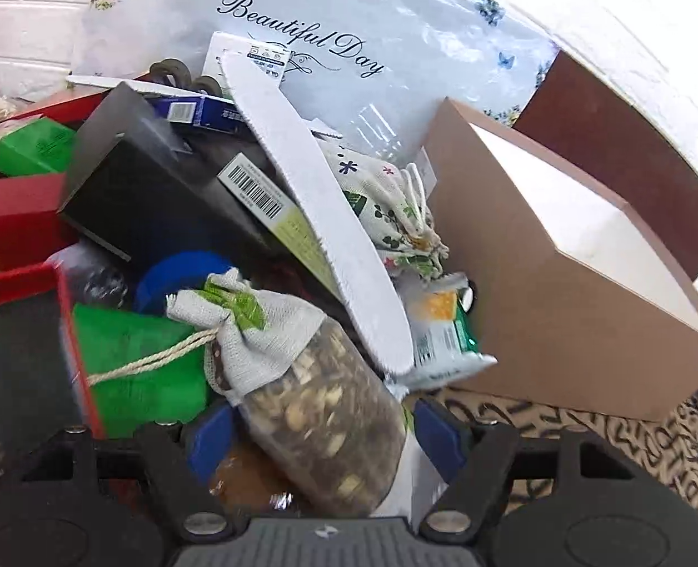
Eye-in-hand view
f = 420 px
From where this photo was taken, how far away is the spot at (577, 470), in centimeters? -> 7.1 cm
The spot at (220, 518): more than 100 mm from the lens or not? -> Nope
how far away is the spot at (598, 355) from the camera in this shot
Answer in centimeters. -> 24.6 cm
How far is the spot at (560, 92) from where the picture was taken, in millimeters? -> 388 mm
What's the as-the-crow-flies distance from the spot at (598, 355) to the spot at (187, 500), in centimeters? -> 27.3 cm
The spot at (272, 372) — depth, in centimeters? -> 13.5 cm
